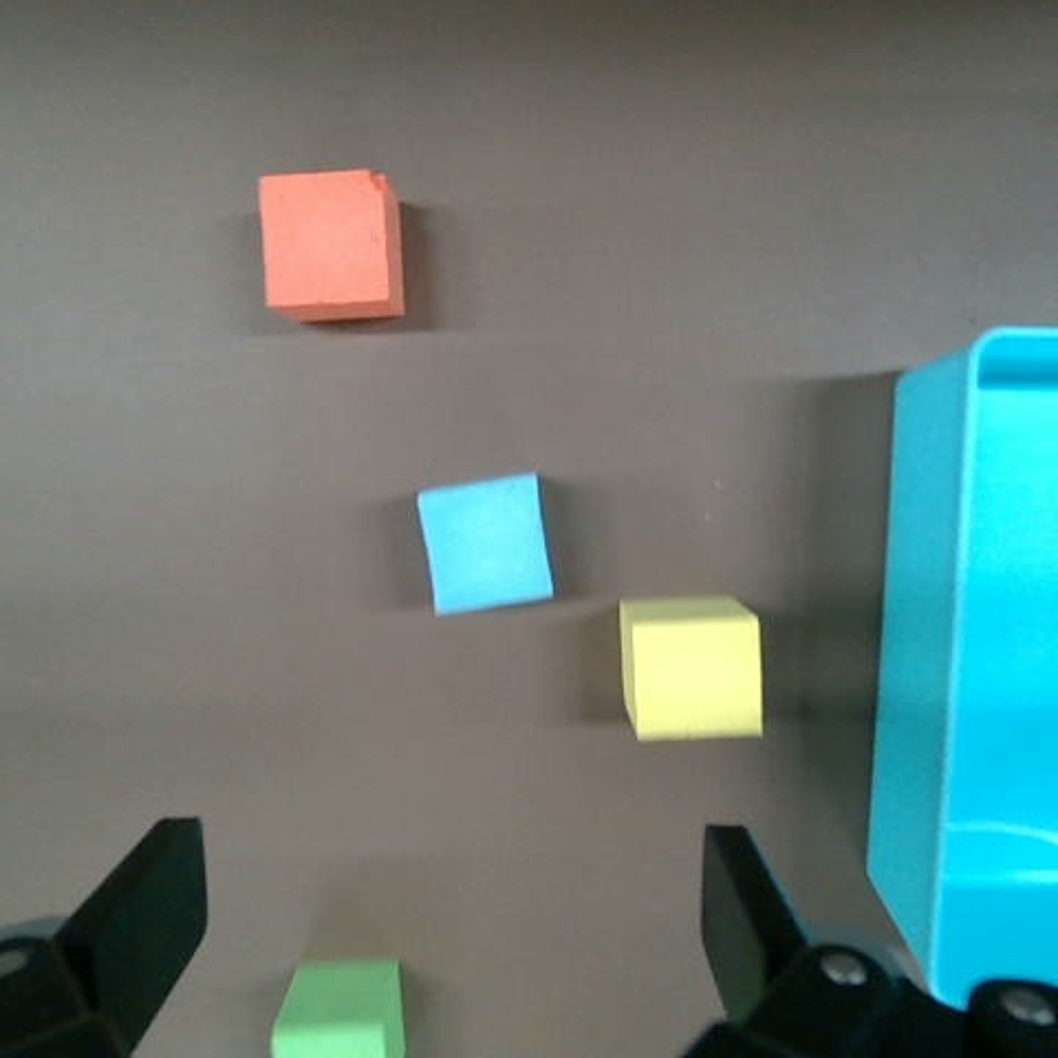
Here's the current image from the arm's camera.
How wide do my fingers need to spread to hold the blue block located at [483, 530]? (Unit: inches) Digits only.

2.2

